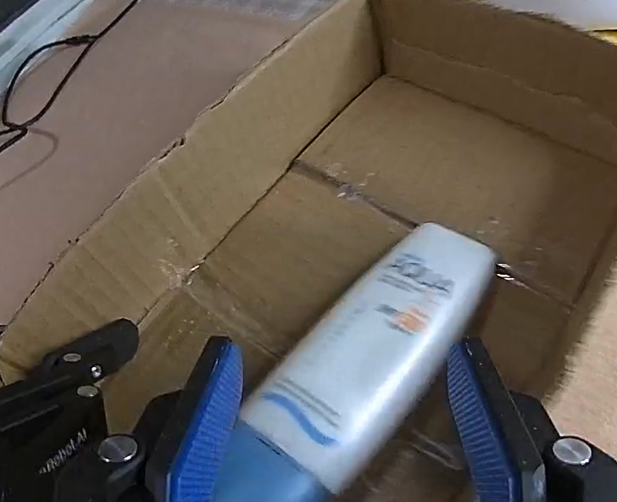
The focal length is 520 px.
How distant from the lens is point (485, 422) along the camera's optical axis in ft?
0.284

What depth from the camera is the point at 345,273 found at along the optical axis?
226 mm

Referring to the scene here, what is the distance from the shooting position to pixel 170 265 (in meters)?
0.234

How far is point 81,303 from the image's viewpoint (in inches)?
8.01

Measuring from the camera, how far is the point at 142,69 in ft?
1.197

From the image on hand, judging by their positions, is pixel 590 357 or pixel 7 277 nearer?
pixel 590 357

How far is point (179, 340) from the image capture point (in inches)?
8.89

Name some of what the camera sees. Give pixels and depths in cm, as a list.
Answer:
- blue cap [273, 488]: 15.1 cm

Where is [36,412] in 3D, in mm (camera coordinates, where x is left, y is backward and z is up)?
(84, -140, -51)

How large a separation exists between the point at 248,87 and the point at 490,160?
119mm

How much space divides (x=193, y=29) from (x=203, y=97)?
0.095 metres

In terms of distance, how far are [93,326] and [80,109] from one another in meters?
0.213

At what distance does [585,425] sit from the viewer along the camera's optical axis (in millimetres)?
170

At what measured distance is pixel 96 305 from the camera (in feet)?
0.691

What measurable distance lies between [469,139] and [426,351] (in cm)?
12.3

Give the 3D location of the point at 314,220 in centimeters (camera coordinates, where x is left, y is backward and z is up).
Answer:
(-0.3, -24.5, 1.4)

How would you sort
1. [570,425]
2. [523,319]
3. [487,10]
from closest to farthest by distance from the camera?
[570,425] → [523,319] → [487,10]

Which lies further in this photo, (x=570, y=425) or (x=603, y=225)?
(x=603, y=225)
